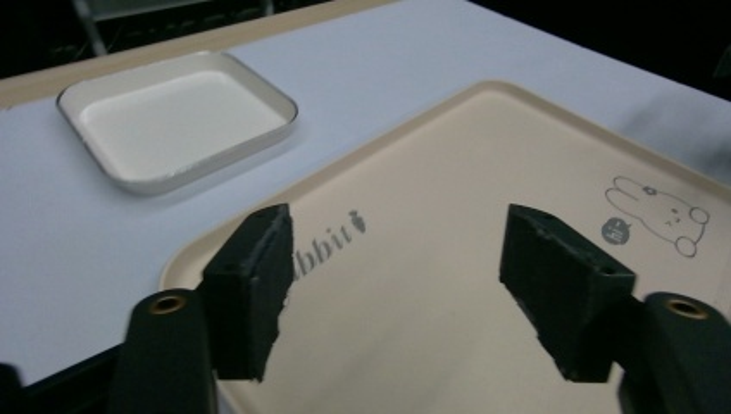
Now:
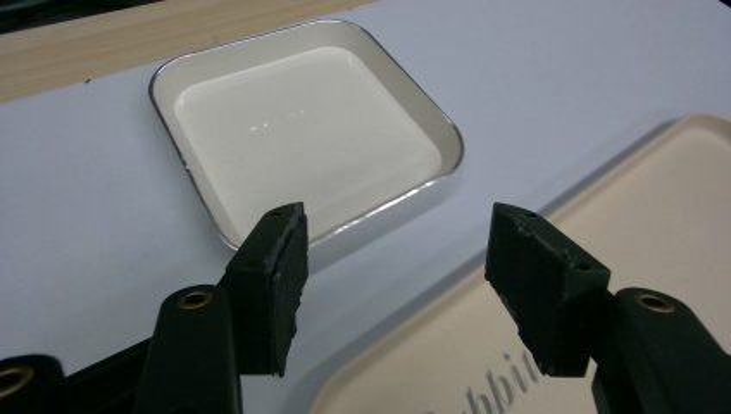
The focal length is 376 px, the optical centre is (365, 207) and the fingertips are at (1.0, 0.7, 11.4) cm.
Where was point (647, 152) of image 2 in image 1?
[445, 105]
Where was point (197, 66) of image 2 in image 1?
[97, 87]
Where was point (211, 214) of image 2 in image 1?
[104, 171]
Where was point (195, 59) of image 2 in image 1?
[95, 83]
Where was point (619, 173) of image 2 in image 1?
[424, 119]
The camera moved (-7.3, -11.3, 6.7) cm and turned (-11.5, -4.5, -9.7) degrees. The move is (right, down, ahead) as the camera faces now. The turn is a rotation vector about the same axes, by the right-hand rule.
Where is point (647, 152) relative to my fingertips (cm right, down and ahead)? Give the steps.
In image 1: (445, 105)
Lens distortion: small
With the camera's turn undone = (445, 105) rotated by (11.5, 4.5, 9.7) degrees = (509, 35)
Disparity in x = 509 − 647 = -138 px
Pixels from centre = 509 − 365 = 144 px
Depth = (focal length × move right − pixels from centre × move ahead) ÷ disparity = (376 × (-7.3) − 144 × 6.7) ÷ (-138) = (-2744.8 − 964.8) ÷ (-138) = -3709.6 ÷ (-138) = 26.9 cm
Right of the camera ≈ 20.4 cm
Down from the camera ≈ -3.9 cm
From the fingertips = (right, down, depth) − fingertips = (20.4, -3.9, 26.9) − (1.0, 0.7, 11.4) = (19.4, -4.6, 15.5) cm
If I closed now, would that point be between the fingertips? no
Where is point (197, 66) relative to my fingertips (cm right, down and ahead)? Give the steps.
In image 1: (97, 87)
Lens distortion: small
With the camera's turn undone = (97, 87) rotated by (11.5, 4.5, 9.7) degrees = (146, -39)
Disparity in y = -39 − 66 = -105 px
Pixels from centre = -39 − 207 = -246 px
Depth = (focal length × move down − pixels from centre × move ahead) ÷ disparity = (376 × (-11.3) − (-246) × 6.7) ÷ (-105) = (-4248.8 − (-1648.2)) ÷ (-105) = -2600.6 ÷ (-105) = 24.8 cm
Right of the camera ≈ -11.2 cm
Down from the camera ≈ -9.4 cm
From the fingertips = (right, down, depth) − fingertips = (-11.2, -9.4, 24.8) − (1.0, 0.7, 11.4) = (-12.2, -10.1, 13.4) cm
If I closed now, would that point be between the fingertips? no
